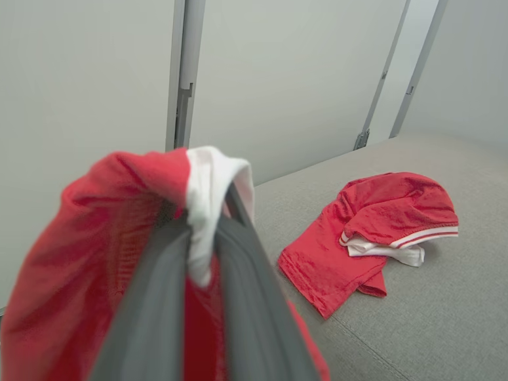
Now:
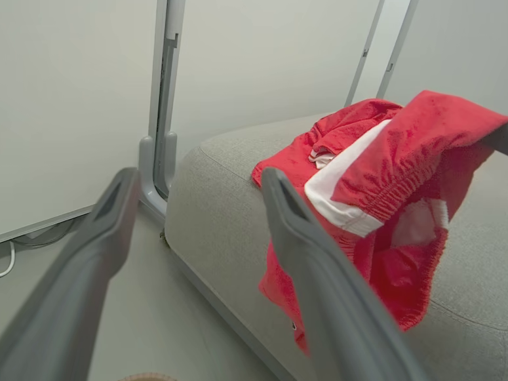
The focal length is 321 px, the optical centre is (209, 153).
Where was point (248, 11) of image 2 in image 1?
[263, 51]
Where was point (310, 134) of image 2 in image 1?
[338, 206]
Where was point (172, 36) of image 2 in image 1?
[187, 86]
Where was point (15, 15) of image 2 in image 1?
[23, 90]
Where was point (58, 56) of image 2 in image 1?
[69, 124]
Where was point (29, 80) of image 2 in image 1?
[40, 152]
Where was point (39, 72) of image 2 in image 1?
[50, 142]
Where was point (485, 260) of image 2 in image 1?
out of view
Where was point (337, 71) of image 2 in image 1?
[354, 95]
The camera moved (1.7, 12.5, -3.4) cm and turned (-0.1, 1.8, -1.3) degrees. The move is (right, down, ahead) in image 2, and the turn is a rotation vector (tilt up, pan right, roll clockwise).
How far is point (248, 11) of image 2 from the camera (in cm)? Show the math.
Match in image 1: (263, 51)
Lens distortion: small
Corrected for the turn = (263, 51) rotated by (0.1, -1.8, 1.3) degrees = (255, 52)
Shift in y = 52 − 11 = 41 px
Pixels from centre = 52 − 153 = -101 px
Depth = (focal length × move down − pixels from centre × move ahead) / shift = (321 × 12.5 − (-101) × (-3.4)) / 41 = (4012.5 − 343.4) / 41 = 3669.1 / 41 = 89.5 cm
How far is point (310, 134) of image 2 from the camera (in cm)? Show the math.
Match in image 1: (338, 206)
Lens distortion: small
Corrected for the turn = (338, 206) rotated by (0.1, -1.8, 1.3) degrees = (325, 208)
Shift in y = 208 − 134 = 74 px
Pixels from centre = 208 − 153 = 55 px
Depth = (focal length × move down − pixels from centre × move ahead) / shift = (321 × 12.5 − 55 × (-3.4)) / 74 = (4012.5 − (-187)) / 74 = 4199.5 / 74 = 56.8 cm
